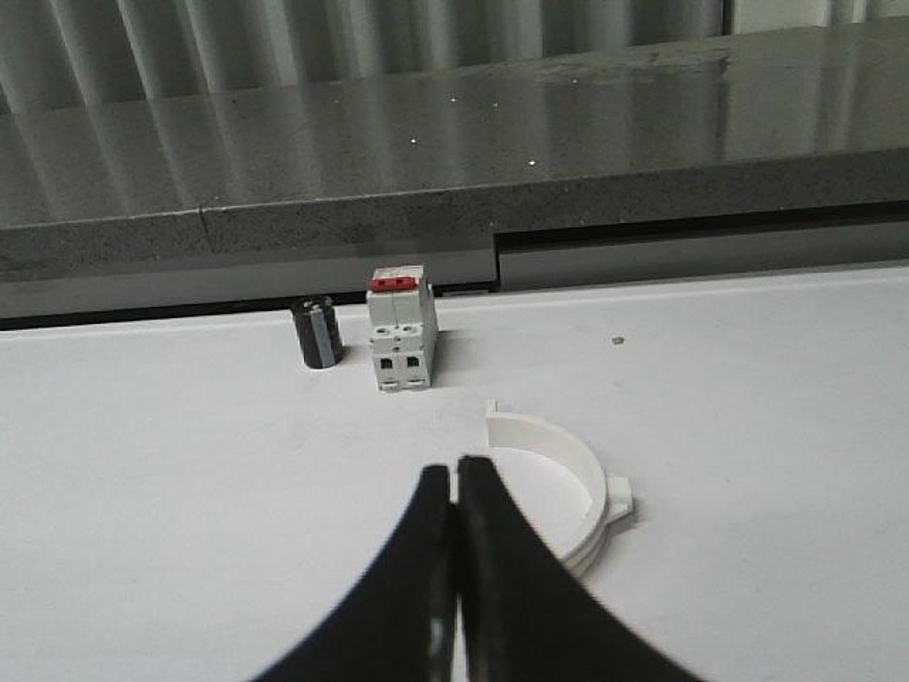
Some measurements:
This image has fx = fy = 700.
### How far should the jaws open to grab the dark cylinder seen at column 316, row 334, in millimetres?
30mm

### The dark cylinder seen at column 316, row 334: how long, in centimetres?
5.1cm

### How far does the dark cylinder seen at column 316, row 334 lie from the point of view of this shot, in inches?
19.5in

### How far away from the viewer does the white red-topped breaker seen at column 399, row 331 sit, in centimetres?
45.4cm

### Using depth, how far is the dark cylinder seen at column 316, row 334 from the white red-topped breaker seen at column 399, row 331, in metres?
0.074m

